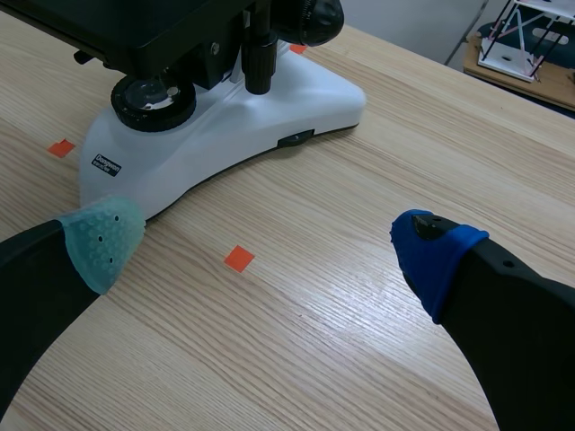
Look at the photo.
What's the distance from my viewpoint to the surface at <343, 50>, in inches? Leave out the unit. -> 19.1
What's the distance from my viewpoint to the matching black knob at <310, 19>, in inches? Leave out the unit. -> 10.9
